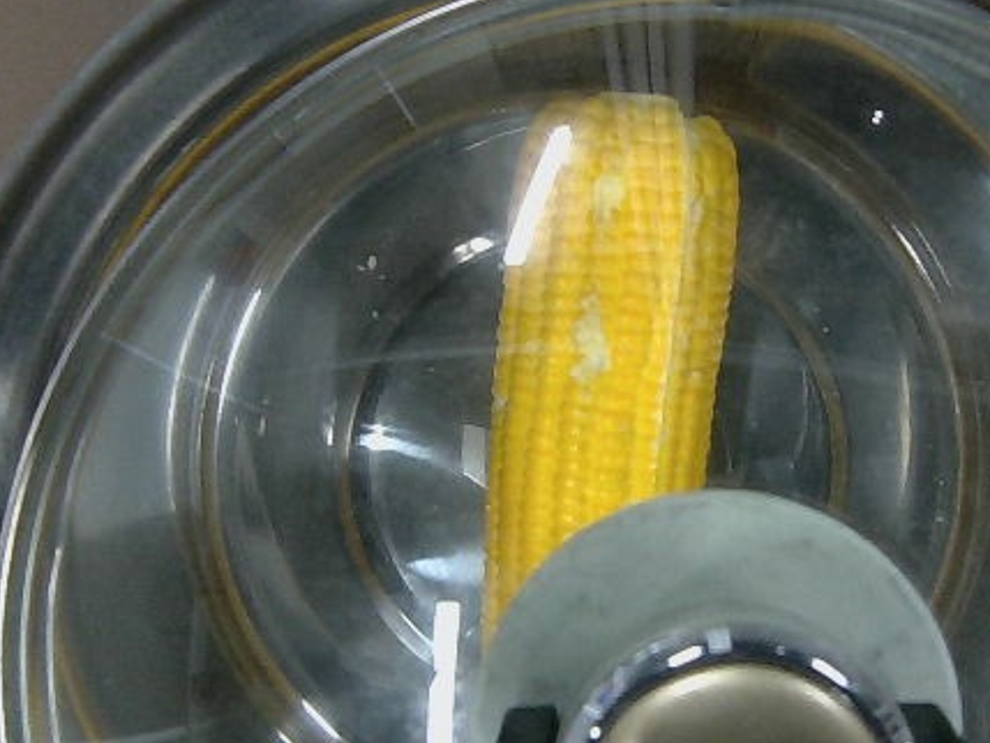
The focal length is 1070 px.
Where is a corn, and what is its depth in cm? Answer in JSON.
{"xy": [619, 254], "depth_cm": 22.1}
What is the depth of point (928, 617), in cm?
14.6
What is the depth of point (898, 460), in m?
0.27
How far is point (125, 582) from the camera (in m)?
0.20
